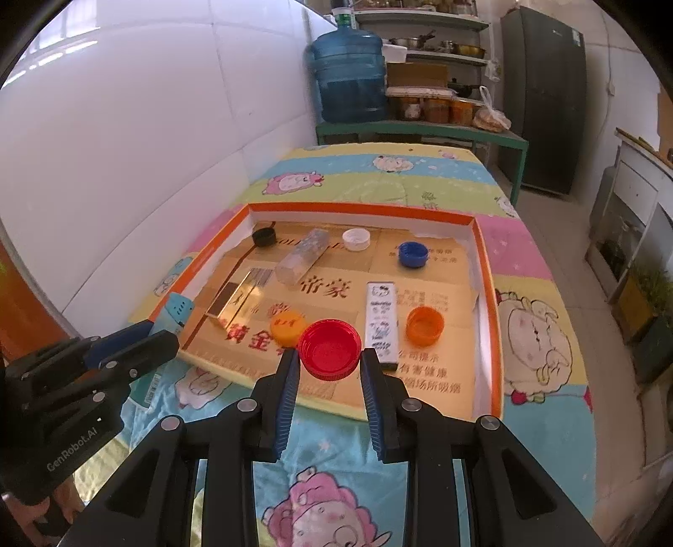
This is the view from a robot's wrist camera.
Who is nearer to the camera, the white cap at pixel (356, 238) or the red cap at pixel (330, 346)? Pretty sure it's the red cap.
